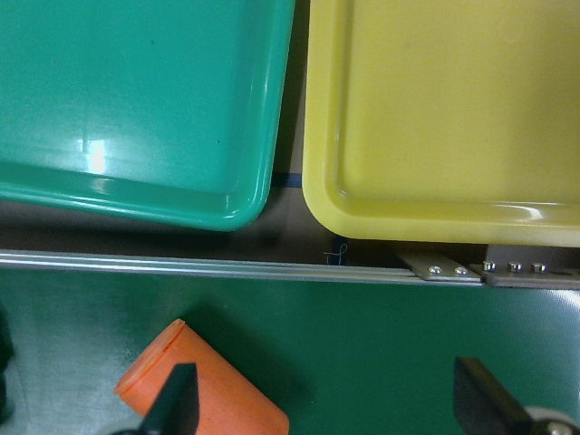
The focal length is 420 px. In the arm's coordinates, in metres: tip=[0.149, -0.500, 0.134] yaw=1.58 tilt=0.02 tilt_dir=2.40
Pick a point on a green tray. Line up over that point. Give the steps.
Green tray: at (140, 106)
Where the gripper would land: (312, 312)
Error right in the picture ≈ -0.107 m
Error up in the picture ≈ 0.122 m
Picture right, in the arm's axes = (cos(yaw), sin(yaw)) = (cos(1.58), sin(1.58)) = (-0.009, 1.000)
Picture up, in the arm's axes = (-sin(yaw), cos(yaw)) = (-1.000, -0.009)
Move = error right × picture right + error up × picture up = -0.107 × (-0.009, 1.000) + 0.122 × (-1.000, -0.009) = (-0.121, -0.108) m
New position = tip + move = (0.149, -0.500) + (-0.121, -0.108) = (0.028, -0.608) m
Length of the move = √((-0.121)² + (-0.108)²) = 0.162 m
Lined up before the move (within 0.02 m)? 0.162 ≥ 0.02, so no
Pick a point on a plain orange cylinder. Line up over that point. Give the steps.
Plain orange cylinder: at (234, 408)
Where the gripper would land: (312, 312)
Error right in the picture ≈ -0.040 m
Error up in the picture ≈ -0.039 m
Picture right, in the arm's axes = (cos(yaw), sin(yaw)) = (cos(1.58), sin(1.58)) = (-0.009, 1.000)
Picture up, in the arm's axes = (-sin(yaw), cos(yaw)) = (-1.000, -0.009)
Move = error right × picture right + error up × picture up = -0.040 × (-0.009, 1.000) + (-0.039) × (-1.000, -0.009) = (0.039, -0.040) m
New position = tip + move = (0.149, -0.500) + (0.039, -0.040) = (0.188, -0.540) m
Length of the move = √(0.039² + (-0.040)²) = 0.056 m
Lined up before the move (within 0.02 m)? 0.056 ≥ 0.02, so no
